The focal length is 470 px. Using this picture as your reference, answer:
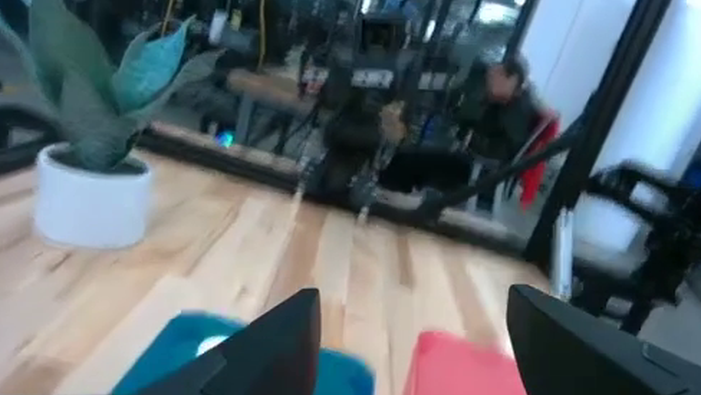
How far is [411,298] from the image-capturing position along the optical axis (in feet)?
1.771

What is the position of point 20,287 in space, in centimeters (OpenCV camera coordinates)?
(-25.5, 7.0, 36.4)

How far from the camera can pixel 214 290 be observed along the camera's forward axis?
0.436 meters

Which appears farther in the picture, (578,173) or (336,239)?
(578,173)

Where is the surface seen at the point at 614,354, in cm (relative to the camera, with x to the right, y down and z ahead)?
(4.0, 2.3, 6.6)

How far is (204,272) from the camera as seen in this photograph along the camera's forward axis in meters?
0.464

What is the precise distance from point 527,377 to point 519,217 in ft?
2.559

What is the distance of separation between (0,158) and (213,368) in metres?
0.610

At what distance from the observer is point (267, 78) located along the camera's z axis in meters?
2.145

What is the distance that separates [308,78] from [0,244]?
1.175ft

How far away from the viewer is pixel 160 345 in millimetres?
256

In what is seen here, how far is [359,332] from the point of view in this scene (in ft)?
1.452

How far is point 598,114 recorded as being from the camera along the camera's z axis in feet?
2.369

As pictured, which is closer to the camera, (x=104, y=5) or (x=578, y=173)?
(x=578, y=173)

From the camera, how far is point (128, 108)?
445 millimetres

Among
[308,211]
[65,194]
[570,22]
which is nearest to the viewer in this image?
[65,194]

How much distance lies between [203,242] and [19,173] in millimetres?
230

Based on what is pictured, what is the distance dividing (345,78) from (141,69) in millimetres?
223

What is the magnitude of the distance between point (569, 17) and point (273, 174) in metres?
3.443

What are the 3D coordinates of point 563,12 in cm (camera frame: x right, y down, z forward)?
(158.1, -137.1, 344.5)

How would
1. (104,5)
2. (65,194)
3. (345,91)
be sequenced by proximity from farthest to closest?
1. (104,5)
2. (345,91)
3. (65,194)

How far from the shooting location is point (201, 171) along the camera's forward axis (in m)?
0.736

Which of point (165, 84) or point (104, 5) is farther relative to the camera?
point (104, 5)
